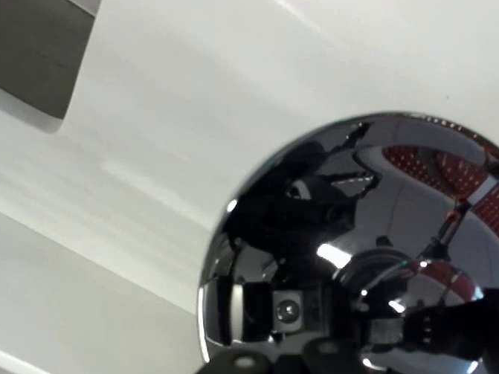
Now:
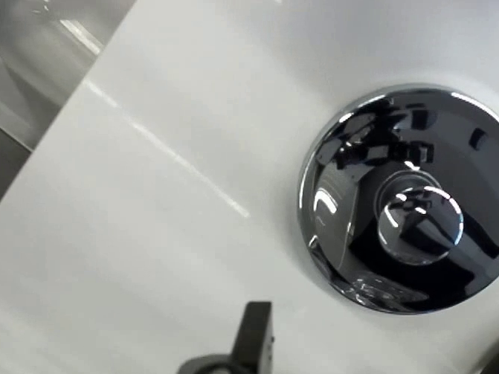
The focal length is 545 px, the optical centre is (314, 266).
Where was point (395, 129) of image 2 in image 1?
out of view
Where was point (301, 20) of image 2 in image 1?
out of view
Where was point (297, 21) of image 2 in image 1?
out of view
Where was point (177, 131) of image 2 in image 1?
out of view
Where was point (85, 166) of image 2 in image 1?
[139, 42]
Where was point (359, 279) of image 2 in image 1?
hidden
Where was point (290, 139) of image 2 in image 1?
out of view
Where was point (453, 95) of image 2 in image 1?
out of view
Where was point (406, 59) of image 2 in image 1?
out of view
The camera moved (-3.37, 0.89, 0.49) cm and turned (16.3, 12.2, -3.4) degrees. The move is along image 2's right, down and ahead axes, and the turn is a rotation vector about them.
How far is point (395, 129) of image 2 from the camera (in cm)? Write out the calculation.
In image 1: out of view, so can't triangulate
Depth by eye ≈ 28.4 cm
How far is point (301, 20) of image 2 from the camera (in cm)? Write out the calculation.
In image 1: out of view, so can't triangulate
Depth by eye ≈ 26.9 cm
